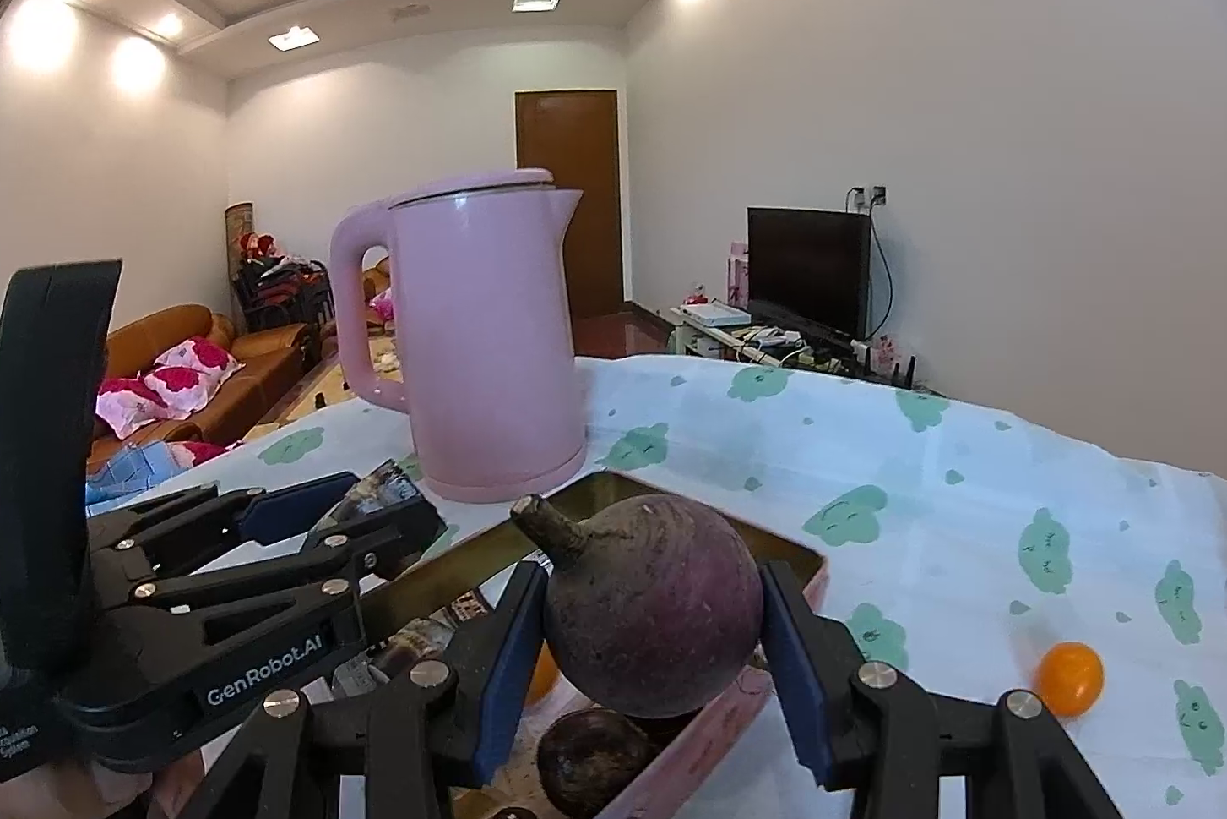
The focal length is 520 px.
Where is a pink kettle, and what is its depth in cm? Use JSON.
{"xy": [490, 393], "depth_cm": 33.9}
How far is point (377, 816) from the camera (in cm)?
4.4
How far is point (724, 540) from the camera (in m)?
0.103
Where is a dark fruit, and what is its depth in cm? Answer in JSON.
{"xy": [593, 751], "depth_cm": 15.6}
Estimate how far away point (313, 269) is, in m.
3.213
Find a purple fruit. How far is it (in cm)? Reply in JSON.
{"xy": [654, 606], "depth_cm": 9.1}
